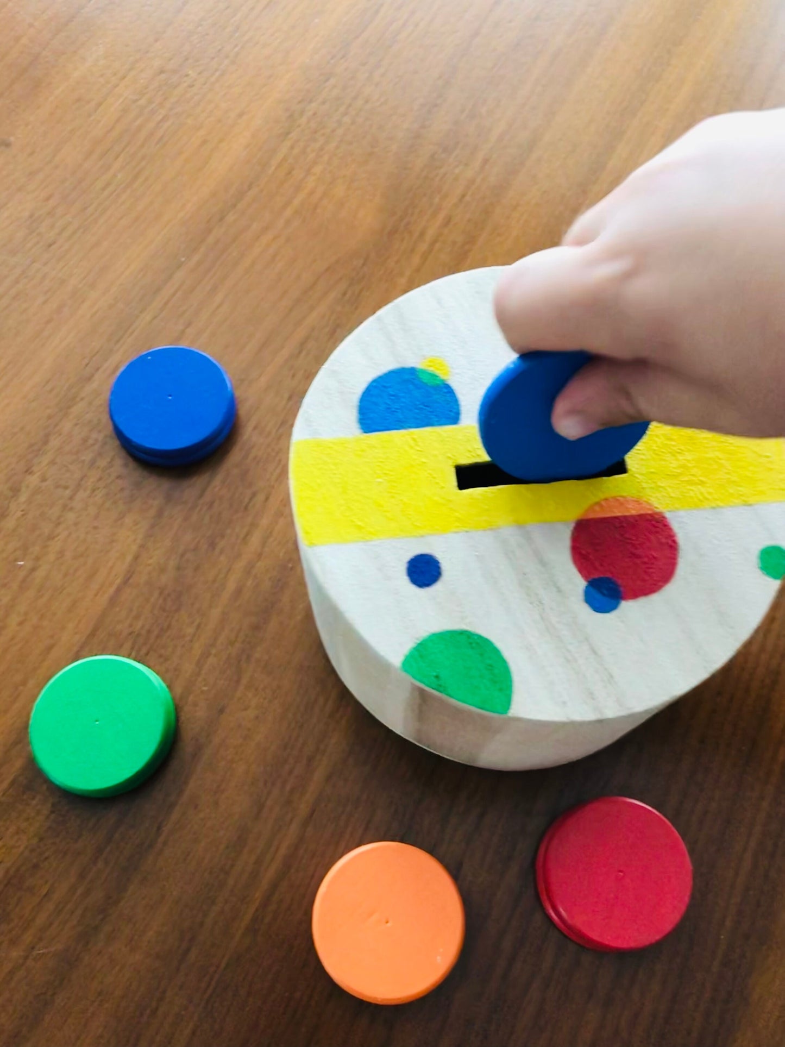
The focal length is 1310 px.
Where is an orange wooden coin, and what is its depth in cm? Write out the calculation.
Location: (387, 923)
Edge pixels: (385, 842), (391, 1001)
Size in the image = √((391 - 385)² + (1001 - 842)²) = 159 px
Real size ≈ 3.9 cm
Depth = focal length · real size / size in the image = 1310 · 3.9 / 159 = 32.1 cm
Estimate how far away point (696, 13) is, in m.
0.445
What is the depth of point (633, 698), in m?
0.287
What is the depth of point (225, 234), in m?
0.401
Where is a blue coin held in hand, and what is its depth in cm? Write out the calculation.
Location: (534, 430)
Edge pixels: (488, 387), (611, 465)
Size in the image = √((611 - 488)² + (465 - 387)²) = 146 px
Real size ≈ 3.2 cm
Depth = focal length · real size / size in the image = 1310 · 3.2 / 146 = 28.7 cm
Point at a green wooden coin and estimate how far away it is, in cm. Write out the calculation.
Location: (101, 726)
Edge pixels: (39, 765), (165, 685)
Size in the image = √((165 - 39)² + (765 - 685)²) = 149 px
Real size ≈ 3.8 cm
Depth = focal length · real size / size in the image = 1310 · 3.8 / 149 = 33.4 cm
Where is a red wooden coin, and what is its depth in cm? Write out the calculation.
Location: (614, 875)
Edge pixels: (547, 832), (680, 917)
Size in the image = √((680 - 547)² + (917 - 832)²) = 158 px
Real size ≈ 3.9 cm
Depth = focal length · real size / size in the image = 1310 · 3.9 / 158 = 32.3 cm
